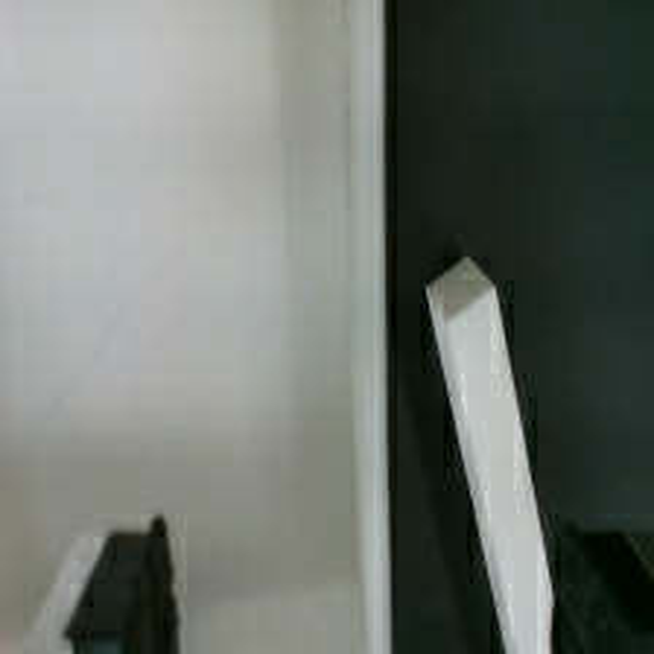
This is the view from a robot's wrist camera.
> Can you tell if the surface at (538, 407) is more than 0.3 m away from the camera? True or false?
False.
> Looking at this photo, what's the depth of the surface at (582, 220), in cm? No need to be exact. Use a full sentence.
The estimated depth of the surface at (582, 220) from the camera is 21 cm.
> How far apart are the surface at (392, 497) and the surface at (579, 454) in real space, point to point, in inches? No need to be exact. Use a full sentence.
The estimated distance from the surface at (579, 454) to the surface at (392, 497) is 4 in.
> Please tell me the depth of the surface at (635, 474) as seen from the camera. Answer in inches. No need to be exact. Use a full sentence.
Relative to the camera, the surface at (635, 474) sits at a depth of 9 in.
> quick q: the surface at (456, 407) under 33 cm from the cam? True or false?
True.
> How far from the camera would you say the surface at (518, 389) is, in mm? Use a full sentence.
Seen from the camera, the surface at (518, 389) lies at a depth of 224 mm.
